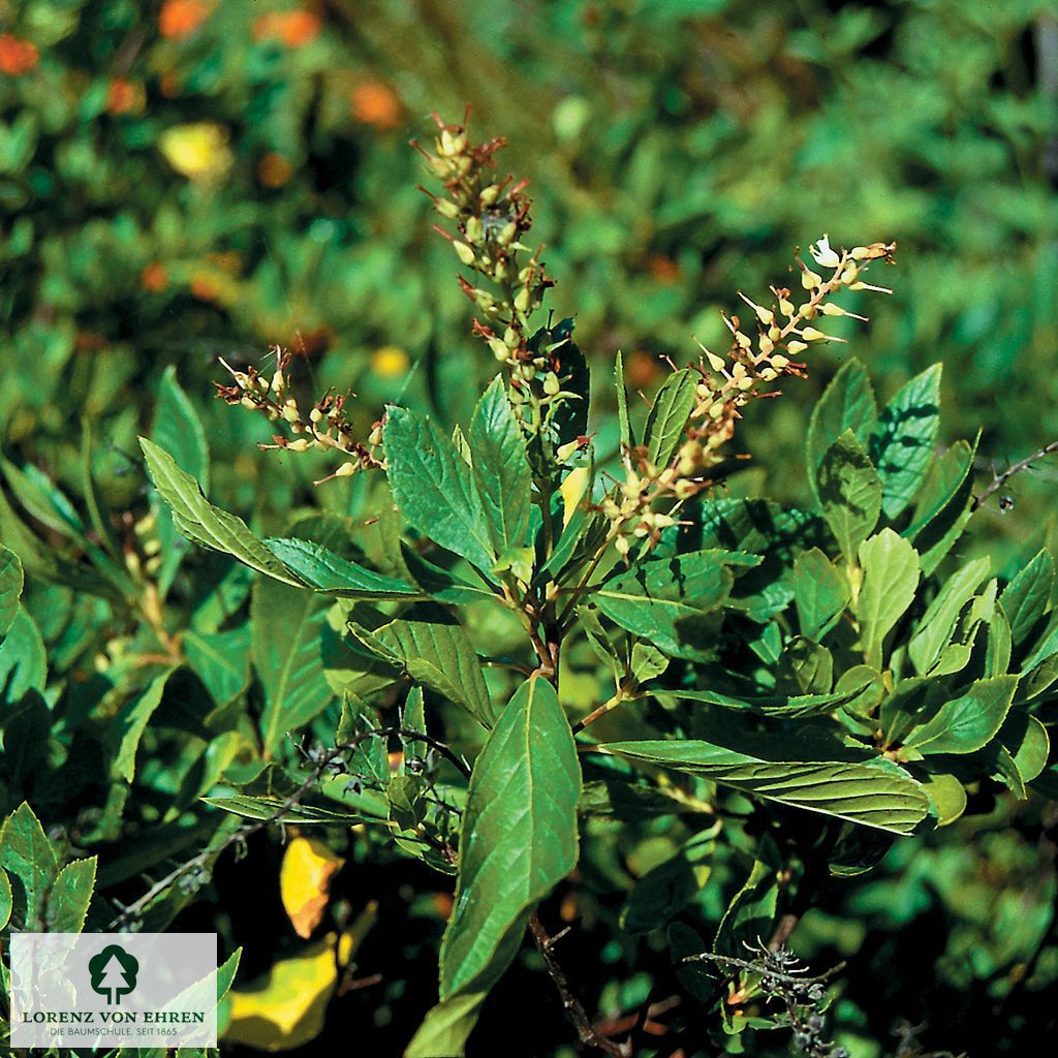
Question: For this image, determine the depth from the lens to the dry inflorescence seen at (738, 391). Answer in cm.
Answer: roughly 43.0 centimeters

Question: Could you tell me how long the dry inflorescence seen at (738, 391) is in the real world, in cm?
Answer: roughly 9.4 centimeters

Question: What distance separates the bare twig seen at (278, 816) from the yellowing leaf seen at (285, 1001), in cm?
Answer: roughly 11.2 centimeters

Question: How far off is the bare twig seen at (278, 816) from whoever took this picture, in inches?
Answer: roughly 17.1 inches

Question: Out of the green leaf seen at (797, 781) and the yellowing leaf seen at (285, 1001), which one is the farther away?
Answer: the yellowing leaf

